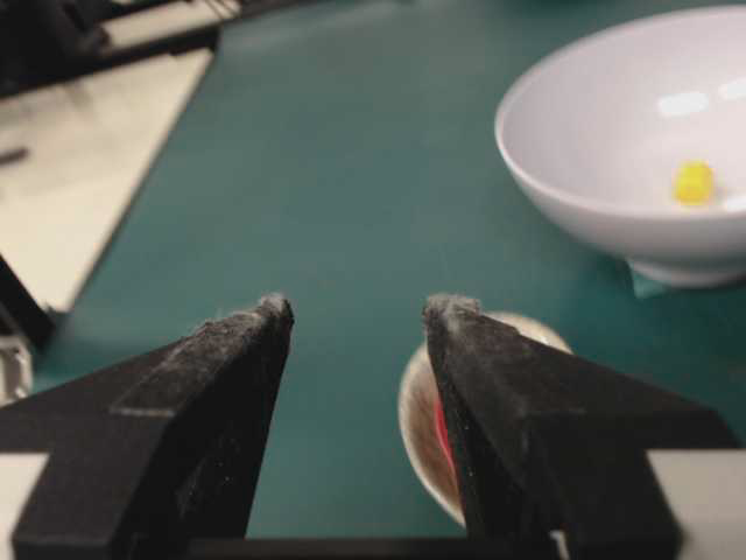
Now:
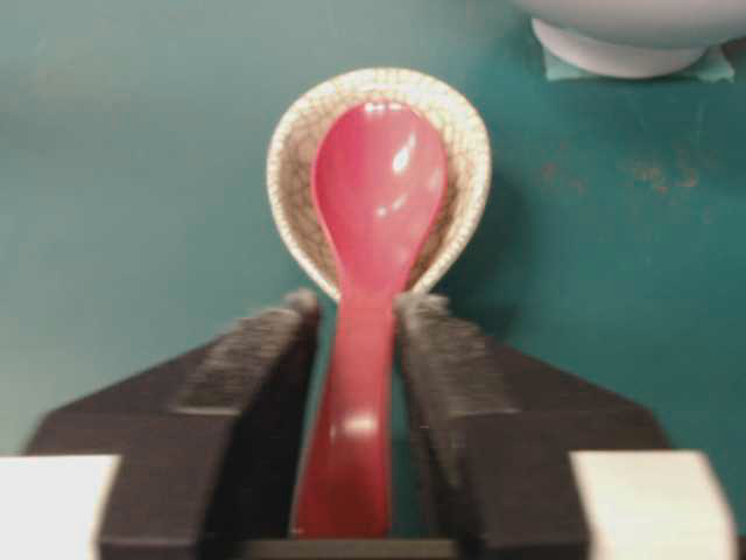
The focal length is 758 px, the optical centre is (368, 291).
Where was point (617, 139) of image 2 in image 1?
[704, 344]
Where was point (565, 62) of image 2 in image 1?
[651, 280]
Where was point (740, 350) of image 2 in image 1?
out of view
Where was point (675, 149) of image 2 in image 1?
out of view
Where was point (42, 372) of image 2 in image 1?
out of view
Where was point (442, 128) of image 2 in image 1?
hidden
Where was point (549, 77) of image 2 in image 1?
[637, 295]
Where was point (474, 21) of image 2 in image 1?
[569, 252]
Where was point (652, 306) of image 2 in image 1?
out of view
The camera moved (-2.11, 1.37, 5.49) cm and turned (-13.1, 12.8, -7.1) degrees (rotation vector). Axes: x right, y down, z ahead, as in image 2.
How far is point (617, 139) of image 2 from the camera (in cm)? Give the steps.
Match in image 1: (704, 344)
Lens distortion: small
Corrected for the turn = (704, 344) rotated by (13.1, -12.8, 7.1) degrees = (520, 200)
Shift in x = 520 - 617 = -97 px
Pixels from centre = 520 - 368 = 152 px
Depth = (focal length * move right - pixels from centre * move ahead) / shift = (758 * (-2.11) - 152 * 5.49) / (-97) = (-1599.38 - 834.48) / (-97) = -2433.86 / (-97) = 25.1 cm
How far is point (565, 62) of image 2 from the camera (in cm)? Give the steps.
Match in image 1: (651, 280)
Lens distortion: small
Corrected for the turn = (651, 280) rotated by (13.1, -12.8, 7.1) degrees = (484, 133)
Shift in x = 484 - 565 = -81 px
Pixels from centre = 484 - 368 = 116 px
Depth = (focal length * move right - pixels from centre * move ahead) / shift = (758 * (-2.11) - 116 * 5.49) / (-81) = (-1599.38 - 636.84) / (-81) = -2236.22 / (-81) = 27.6 cm
